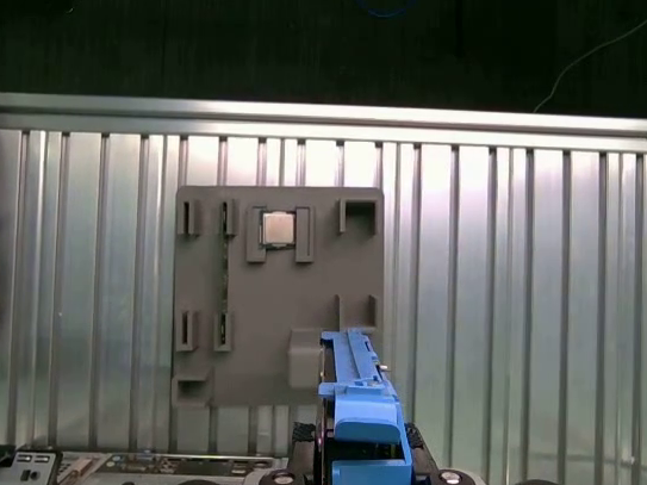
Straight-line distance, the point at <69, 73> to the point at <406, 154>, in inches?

About 46.2 in.

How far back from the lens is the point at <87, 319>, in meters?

It's about 0.469 m away.

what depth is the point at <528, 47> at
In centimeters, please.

Looks like 132.5 cm.

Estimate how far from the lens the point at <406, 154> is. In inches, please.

I'd estimate 19.0 in.

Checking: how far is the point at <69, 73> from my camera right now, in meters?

Looks like 1.281 m.

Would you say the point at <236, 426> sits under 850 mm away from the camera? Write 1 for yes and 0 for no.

1

